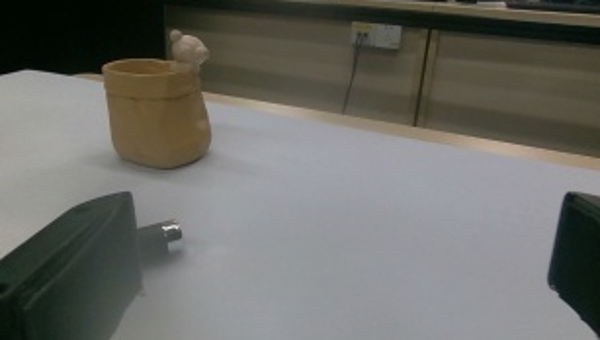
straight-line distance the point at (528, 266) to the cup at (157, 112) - 279 mm.
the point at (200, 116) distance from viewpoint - 359 mm.
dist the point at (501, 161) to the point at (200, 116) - 277 mm.
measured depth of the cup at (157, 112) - 330 mm.
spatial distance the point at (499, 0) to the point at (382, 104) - 555 mm.
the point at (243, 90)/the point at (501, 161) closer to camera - The point at (501, 161).
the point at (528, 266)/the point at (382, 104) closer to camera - The point at (528, 266).
